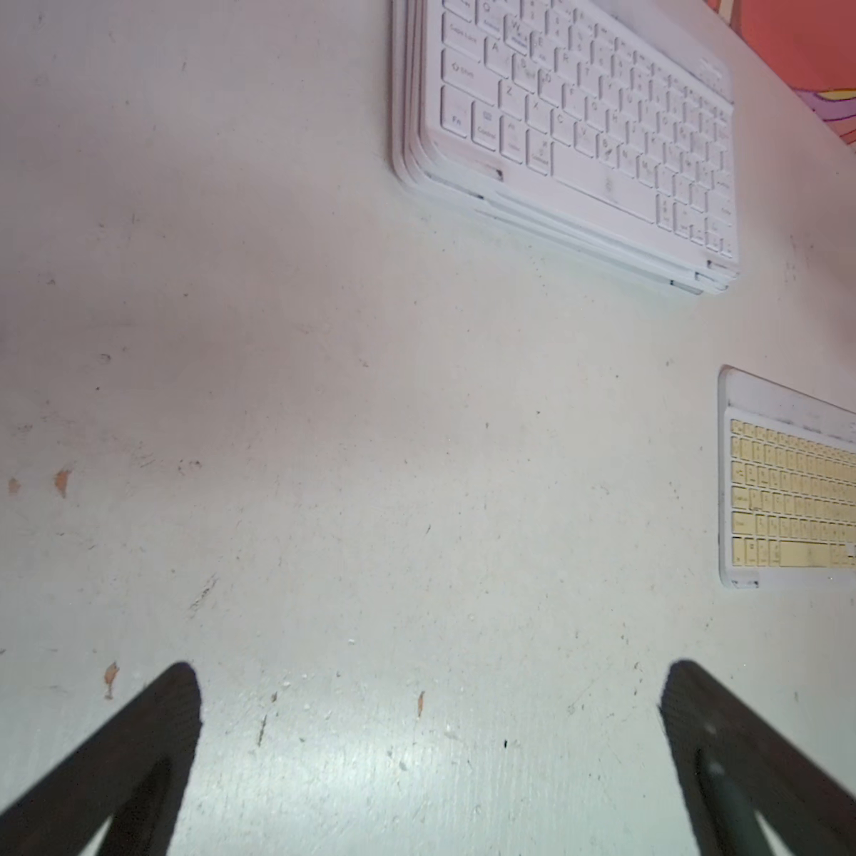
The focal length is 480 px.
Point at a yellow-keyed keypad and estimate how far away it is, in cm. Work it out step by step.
Position in the image: (795, 488)
Endpoints: (791, 390), (797, 571)
Size in the image = √((797 − 791)² + (571 − 390)²) = 181 px
Real size ≈ 13.9 cm
Distance = focal length × real size / size in the image = 480 × 13.9 / 181 = 36.9 cm
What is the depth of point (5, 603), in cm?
14.7
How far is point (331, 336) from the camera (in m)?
0.21
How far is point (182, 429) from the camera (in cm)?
17.5
